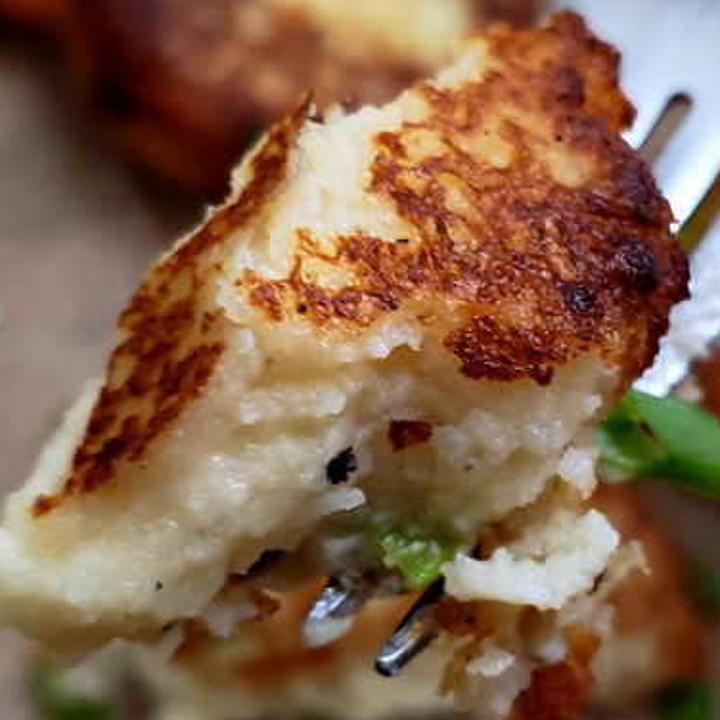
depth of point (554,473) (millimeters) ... 137
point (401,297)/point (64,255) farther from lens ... point (64,255)
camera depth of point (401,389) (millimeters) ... 135
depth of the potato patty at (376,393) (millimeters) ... 134
